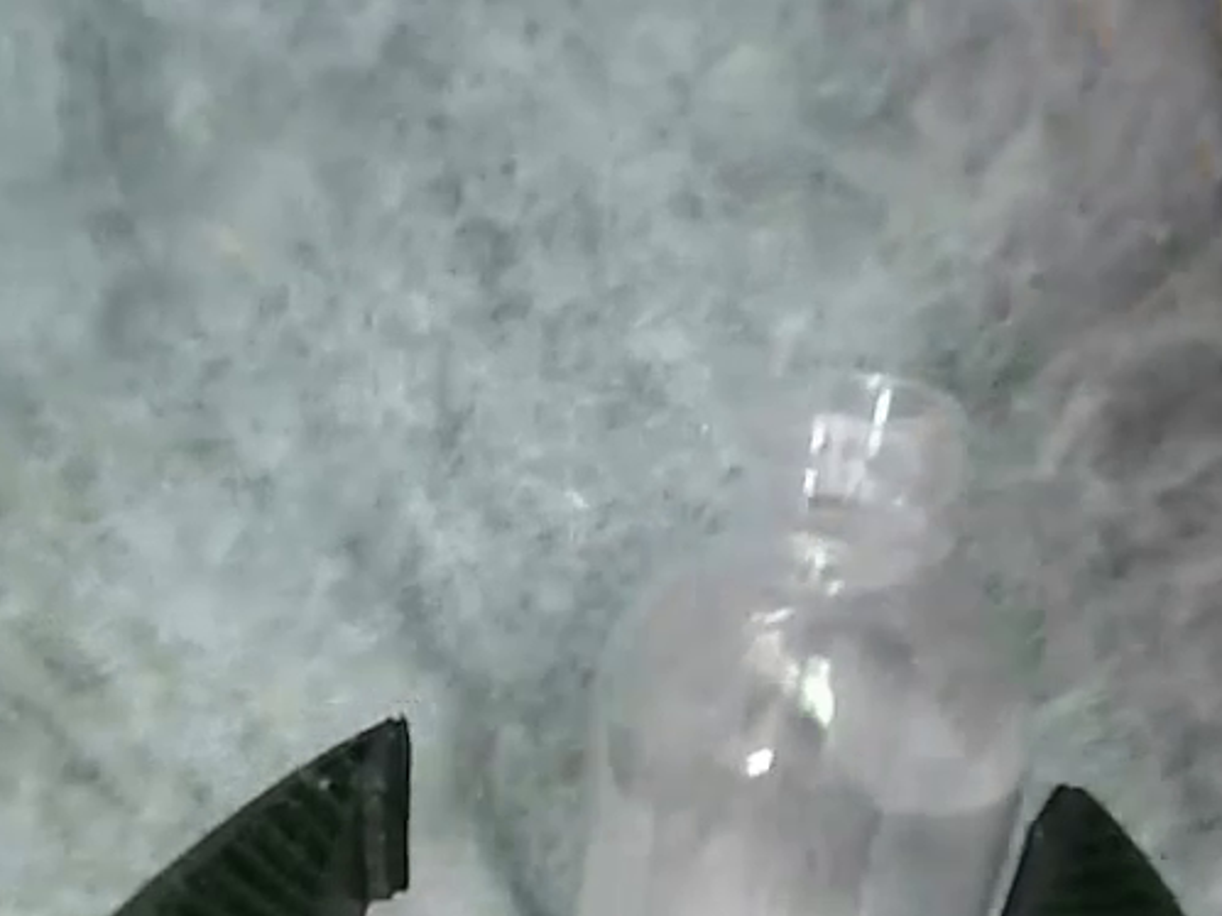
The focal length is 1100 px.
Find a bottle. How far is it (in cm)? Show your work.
Pixel: (806, 718)
Edges: (591, 762), (1016, 800)
Size in the image = sqrt((1016 - 591)**2 + (800 - 762)**2) = 427 px
Real size ~ 5.0 cm
Depth = focal length * real size / size in the image = 1100 * 5.0 / 427 = 12.9 cm
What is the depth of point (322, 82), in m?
0.11
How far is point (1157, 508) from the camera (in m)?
0.13
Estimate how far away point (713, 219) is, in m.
0.12
